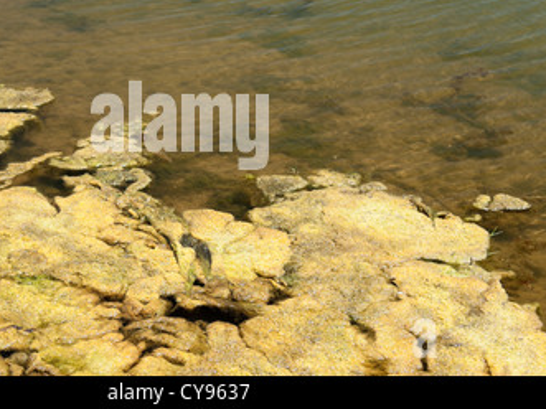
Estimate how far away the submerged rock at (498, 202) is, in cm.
478.1
